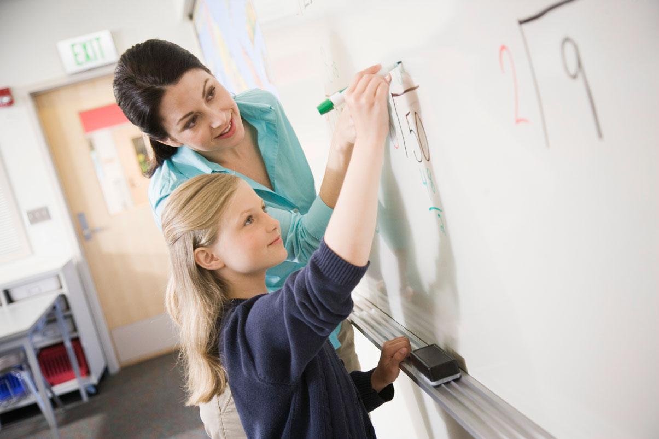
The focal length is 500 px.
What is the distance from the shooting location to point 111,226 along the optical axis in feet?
12.8

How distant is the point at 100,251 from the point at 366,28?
3.73 metres

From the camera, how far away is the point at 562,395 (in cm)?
51

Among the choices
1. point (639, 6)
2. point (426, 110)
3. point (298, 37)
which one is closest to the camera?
point (639, 6)

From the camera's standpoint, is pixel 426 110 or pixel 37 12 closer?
pixel 426 110

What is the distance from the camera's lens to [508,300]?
1.88ft

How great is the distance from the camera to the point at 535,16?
408 mm

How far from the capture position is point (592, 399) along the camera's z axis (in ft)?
1.55

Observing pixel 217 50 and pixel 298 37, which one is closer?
pixel 298 37

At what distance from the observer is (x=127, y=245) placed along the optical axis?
3.95 metres

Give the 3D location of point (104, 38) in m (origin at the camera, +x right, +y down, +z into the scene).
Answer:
(-1.60, -1.29, 3.60)

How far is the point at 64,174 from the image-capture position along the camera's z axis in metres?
3.83

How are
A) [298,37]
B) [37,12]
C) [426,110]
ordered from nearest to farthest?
[426,110]
[298,37]
[37,12]

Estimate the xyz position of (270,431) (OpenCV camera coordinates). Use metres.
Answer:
(-0.08, 0.30, 0.72)

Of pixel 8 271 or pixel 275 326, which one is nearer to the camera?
pixel 275 326

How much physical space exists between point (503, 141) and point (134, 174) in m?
3.78

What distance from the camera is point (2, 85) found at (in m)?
3.60

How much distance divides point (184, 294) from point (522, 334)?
0.56 m

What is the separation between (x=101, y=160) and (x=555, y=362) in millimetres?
3928

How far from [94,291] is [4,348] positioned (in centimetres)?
129

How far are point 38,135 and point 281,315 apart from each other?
3707 millimetres

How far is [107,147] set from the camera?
12.6ft

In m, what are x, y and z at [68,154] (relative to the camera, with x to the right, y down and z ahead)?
(-1.98, -0.49, 3.83)
